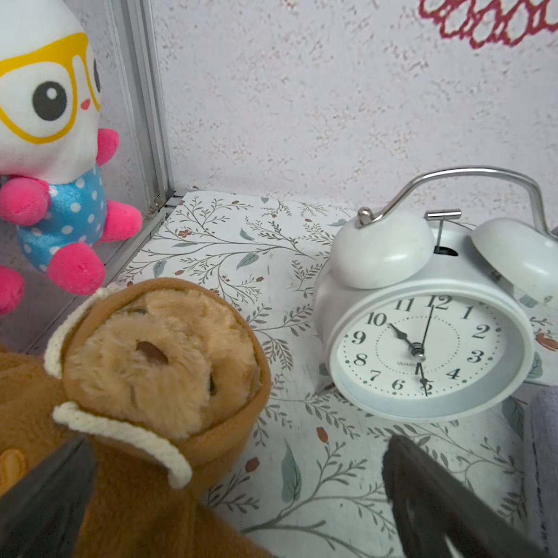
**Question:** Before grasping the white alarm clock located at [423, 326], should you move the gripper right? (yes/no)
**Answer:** Yes

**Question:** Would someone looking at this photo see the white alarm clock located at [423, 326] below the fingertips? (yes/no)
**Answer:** No

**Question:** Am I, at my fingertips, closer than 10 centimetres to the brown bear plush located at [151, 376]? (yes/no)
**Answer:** Yes

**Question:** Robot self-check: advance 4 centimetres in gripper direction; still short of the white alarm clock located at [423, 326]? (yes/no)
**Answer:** Yes

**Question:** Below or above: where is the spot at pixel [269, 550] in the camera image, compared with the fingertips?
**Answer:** Below

